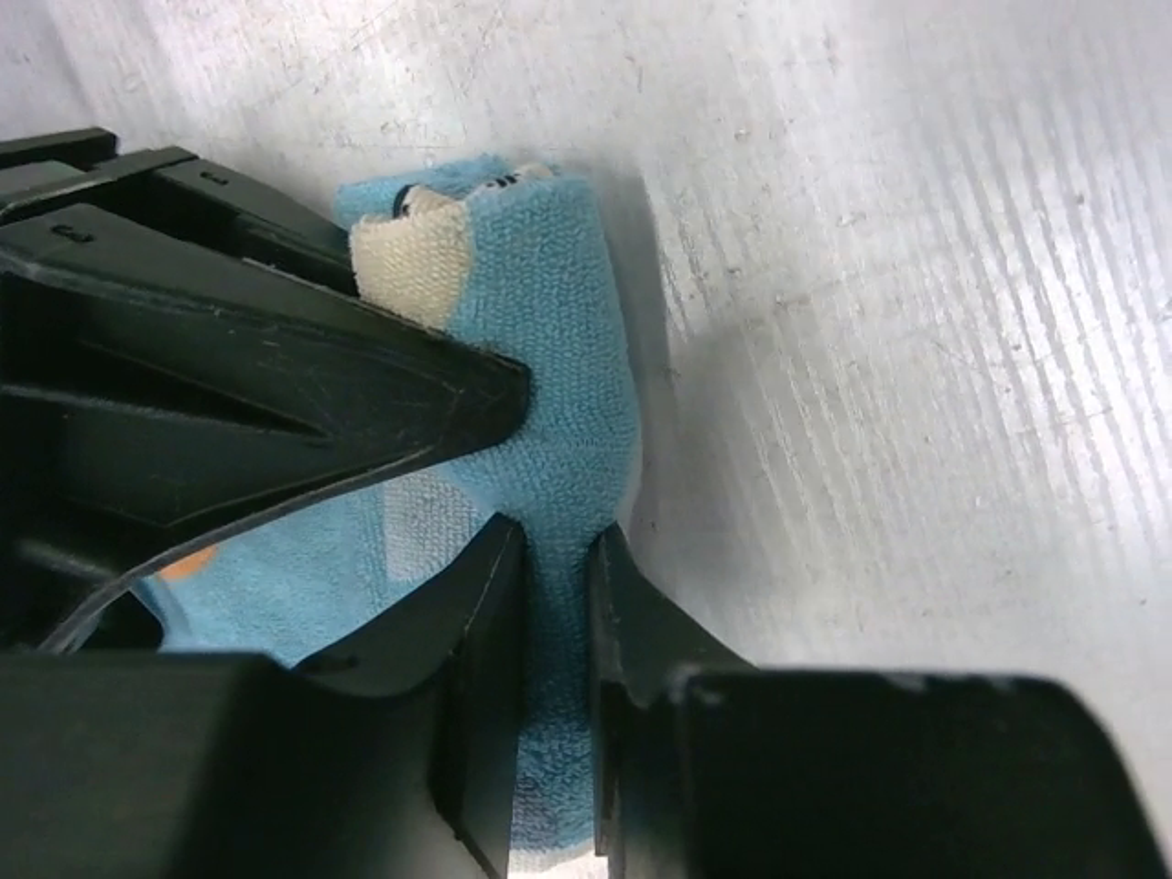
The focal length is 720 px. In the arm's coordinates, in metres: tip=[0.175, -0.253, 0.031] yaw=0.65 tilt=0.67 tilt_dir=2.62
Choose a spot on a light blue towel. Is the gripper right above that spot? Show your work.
Light blue towel: pixel (552, 330)
Where the gripper would land: (558, 530)
Error right in the picture ~ 0.002 m
Error up in the picture ~ 0.042 m
Picture right, in the arm's axes = (cos(yaw), sin(yaw)) = (cos(0.65), sin(0.65)) = (0.796, 0.605)
Picture up, in the arm's axes = (-sin(yaw), cos(yaw)) = (-0.605, 0.796)
Move = error right * picture right + error up * picture up = 0.002 * (0.796, 0.605) + 0.042 * (-0.605, 0.796) = (-0.024, 0.035) m
Goal = tip + move = (0.175, -0.253) + (-0.024, 0.035) = (0.151, -0.218) m
Distance to move = sqrt((-0.024)**2 + 0.035**2) = 0.042 m
Lined up (within 0.02 m)? 0.042 >= 0.02, so no
